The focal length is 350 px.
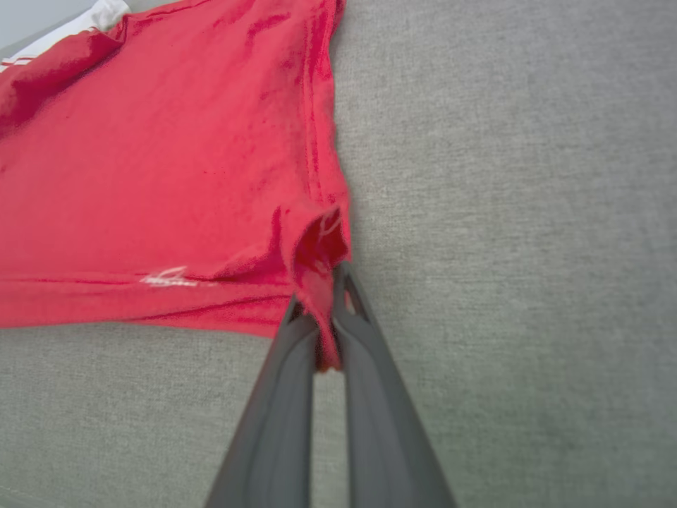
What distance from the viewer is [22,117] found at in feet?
0.86

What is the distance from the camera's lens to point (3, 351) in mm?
181

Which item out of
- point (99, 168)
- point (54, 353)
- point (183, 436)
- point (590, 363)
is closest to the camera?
point (590, 363)

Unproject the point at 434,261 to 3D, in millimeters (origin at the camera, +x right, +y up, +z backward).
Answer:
(38, -3, -137)

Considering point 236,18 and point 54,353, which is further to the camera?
point 236,18

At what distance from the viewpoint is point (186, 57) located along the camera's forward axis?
0.23 meters

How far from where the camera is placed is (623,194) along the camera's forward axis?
12.9 cm

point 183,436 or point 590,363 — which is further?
point 183,436

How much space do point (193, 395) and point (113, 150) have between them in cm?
16.6

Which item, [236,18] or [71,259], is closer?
[71,259]

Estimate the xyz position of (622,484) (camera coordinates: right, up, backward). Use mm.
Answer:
(85, -69, -102)

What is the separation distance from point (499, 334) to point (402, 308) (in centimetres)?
3.5

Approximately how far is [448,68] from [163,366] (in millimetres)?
195

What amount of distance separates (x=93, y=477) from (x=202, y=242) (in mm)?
117

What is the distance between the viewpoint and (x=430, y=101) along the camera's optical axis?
162 millimetres

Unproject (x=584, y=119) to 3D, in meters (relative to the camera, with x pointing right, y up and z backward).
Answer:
(0.102, 0.056, -0.142)

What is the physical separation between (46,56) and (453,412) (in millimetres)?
383

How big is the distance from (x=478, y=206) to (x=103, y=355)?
0.19 metres

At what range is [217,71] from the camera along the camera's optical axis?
209 mm

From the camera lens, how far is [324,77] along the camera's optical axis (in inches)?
7.17

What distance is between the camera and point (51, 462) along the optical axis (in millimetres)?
153

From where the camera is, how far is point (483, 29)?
6.79 inches

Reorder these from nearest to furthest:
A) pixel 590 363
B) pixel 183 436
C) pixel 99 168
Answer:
pixel 590 363 → pixel 183 436 → pixel 99 168
